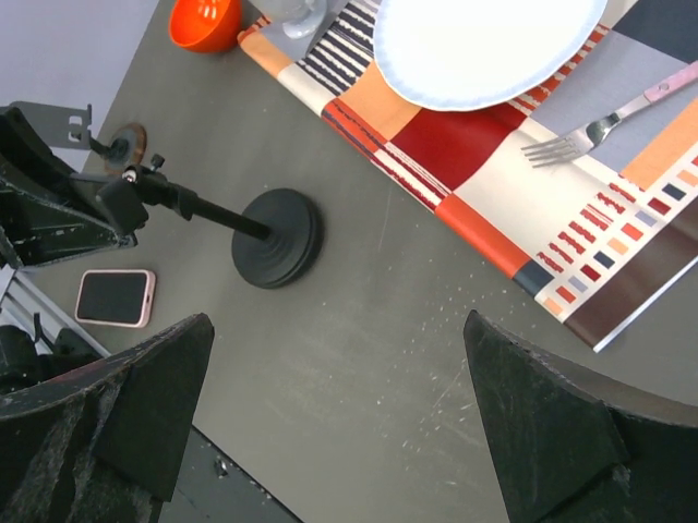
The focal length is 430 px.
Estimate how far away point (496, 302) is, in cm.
36.0
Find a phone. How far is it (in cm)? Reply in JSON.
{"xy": [115, 299], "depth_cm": 58.0}
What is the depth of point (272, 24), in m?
0.560
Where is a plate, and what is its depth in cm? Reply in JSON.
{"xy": [449, 55], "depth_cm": 41.3}
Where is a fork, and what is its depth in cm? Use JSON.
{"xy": [568, 147], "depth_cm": 35.6}
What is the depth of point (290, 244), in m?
0.452
